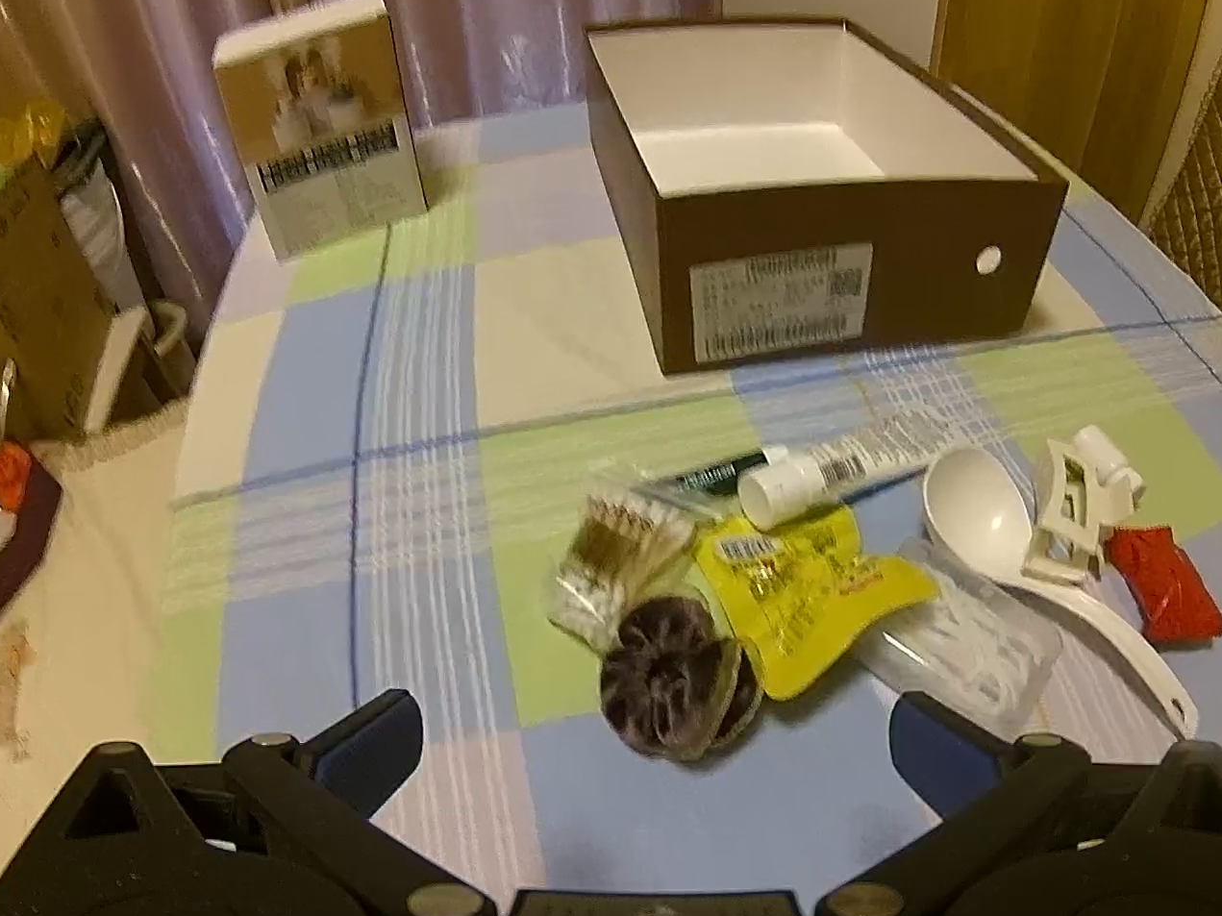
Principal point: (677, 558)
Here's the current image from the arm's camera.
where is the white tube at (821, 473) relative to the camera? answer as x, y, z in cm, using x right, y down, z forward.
7.6, -2.3, 32.3
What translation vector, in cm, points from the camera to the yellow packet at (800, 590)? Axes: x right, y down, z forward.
5.8, 2.7, 28.0
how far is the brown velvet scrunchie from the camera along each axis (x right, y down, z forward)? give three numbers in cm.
1.0, 6.1, 24.8
